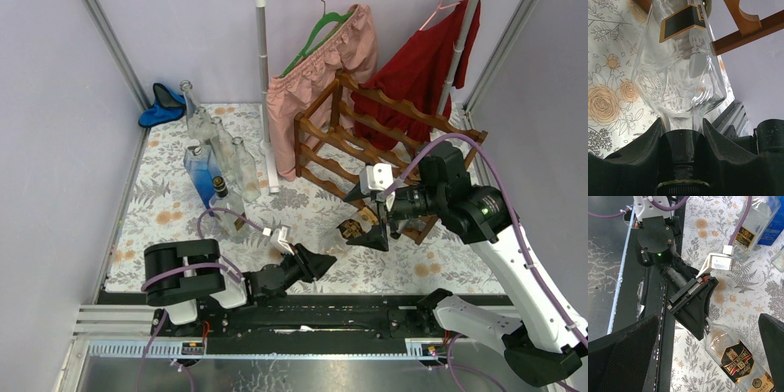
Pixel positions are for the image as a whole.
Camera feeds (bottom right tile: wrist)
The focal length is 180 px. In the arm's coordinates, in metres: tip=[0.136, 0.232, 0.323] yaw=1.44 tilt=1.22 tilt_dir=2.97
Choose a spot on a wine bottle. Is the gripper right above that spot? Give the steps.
Wine bottle: pixel (731, 355)
Where the gripper would land: (696, 345)
Gap right in the image ≈ 0.063 m
Gap up in the image ≈ -0.027 m
Image right, in the arm's axes = (cos(yaw), sin(yaw)) = (cos(1.44), sin(1.44)) = (0.130, 0.991)
Image up, in the arm's axes = (-sin(yaw), cos(yaw)) = (-0.991, 0.130)
Move = gap right * image right + gap up * image up = 0.063 * (0.130, 0.991) + (-0.027) * (-0.991, 0.130) = (0.035, 0.059) m
Goal = tip + move = (0.136, 0.232) + (0.035, 0.059) = (0.171, 0.291) m
Distance to move = sqrt(0.035^2 + 0.059^2) = 0.069 m
Lined up (within 0.02 m)? 0.069 >= 0.02, so no
